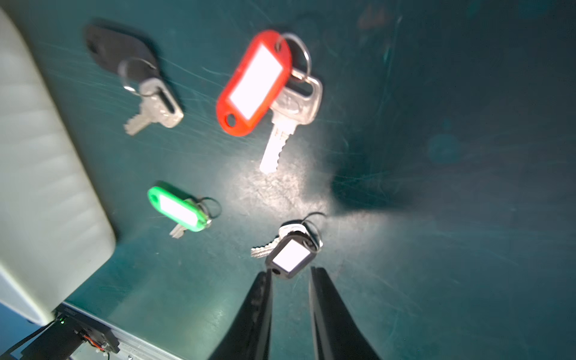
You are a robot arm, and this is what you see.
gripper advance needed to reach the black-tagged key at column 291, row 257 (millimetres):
34
